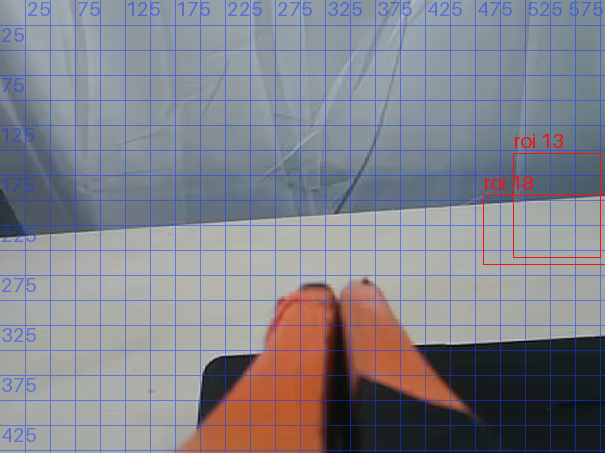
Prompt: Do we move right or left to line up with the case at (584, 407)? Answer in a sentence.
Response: I'm going with right.

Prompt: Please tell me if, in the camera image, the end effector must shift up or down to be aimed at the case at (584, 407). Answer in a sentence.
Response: It has to go down to point at the case at (584, 407).

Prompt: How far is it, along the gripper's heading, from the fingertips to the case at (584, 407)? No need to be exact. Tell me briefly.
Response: Roughly 21 centimetres ahead of the tips.

